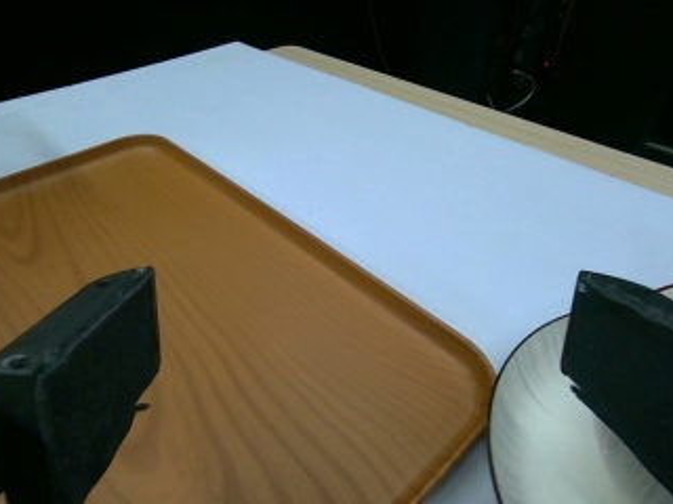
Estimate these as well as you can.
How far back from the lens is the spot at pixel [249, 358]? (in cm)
23.5 cm.
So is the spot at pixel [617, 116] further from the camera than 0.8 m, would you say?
Yep.
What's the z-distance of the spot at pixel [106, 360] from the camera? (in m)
0.069 m.
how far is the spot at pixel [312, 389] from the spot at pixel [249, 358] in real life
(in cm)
3.8 cm.
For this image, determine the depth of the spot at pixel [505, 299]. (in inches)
10.8 in.
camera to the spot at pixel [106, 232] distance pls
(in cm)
31.7 cm.
